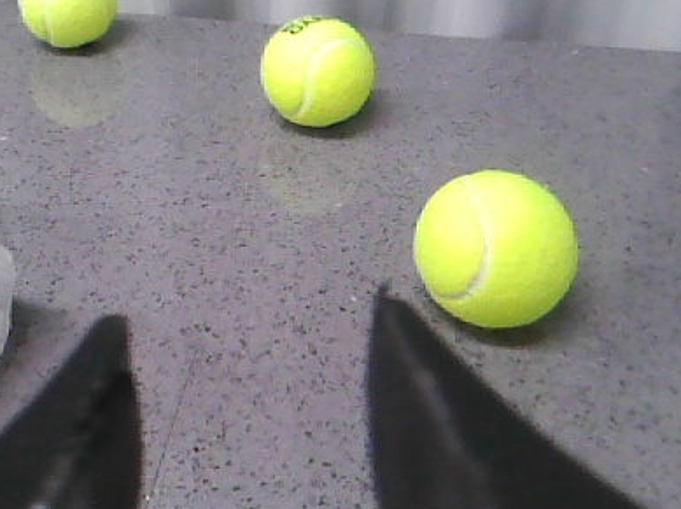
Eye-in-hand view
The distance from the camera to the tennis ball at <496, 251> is 13 inches.
